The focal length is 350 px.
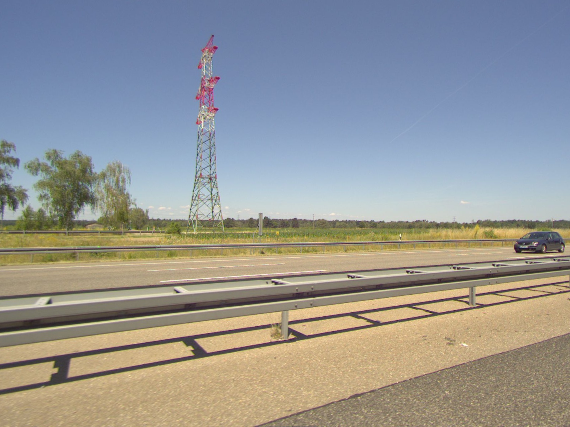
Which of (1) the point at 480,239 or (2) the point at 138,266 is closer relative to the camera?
(2) the point at 138,266

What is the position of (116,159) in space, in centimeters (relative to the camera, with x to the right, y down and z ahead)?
(-2543, -792, 5402)

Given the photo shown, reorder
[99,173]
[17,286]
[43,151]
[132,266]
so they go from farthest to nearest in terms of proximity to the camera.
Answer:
[99,173] → [43,151] → [132,266] → [17,286]

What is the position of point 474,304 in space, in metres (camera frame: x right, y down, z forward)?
(3.47, 1.61, 6.30)

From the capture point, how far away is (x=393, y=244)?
32.6 meters

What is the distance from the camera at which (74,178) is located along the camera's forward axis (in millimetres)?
41896

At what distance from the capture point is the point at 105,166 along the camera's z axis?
169ft

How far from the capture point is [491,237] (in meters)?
36.7

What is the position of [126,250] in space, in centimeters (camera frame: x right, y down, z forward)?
(-974, 218, 2187)

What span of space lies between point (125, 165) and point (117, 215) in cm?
785

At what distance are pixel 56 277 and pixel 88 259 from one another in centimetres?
854

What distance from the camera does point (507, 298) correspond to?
6.88 meters

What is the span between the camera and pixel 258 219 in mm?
25138

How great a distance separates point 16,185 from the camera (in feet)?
118

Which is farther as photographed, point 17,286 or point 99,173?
point 99,173

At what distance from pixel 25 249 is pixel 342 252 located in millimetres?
17103

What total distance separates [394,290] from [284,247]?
22.2m

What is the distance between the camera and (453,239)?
33.8 m

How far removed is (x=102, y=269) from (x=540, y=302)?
1364cm

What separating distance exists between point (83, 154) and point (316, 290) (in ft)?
160

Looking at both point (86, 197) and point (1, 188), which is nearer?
point (1, 188)

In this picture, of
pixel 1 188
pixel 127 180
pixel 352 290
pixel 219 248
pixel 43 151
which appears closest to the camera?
pixel 352 290

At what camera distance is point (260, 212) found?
82.1ft
